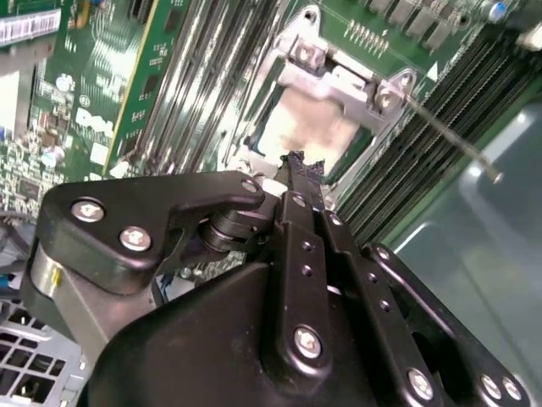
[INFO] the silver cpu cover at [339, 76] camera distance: 15.7 cm
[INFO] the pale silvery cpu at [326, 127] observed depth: 17.1 cm
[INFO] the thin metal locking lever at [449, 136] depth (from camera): 17.9 cm
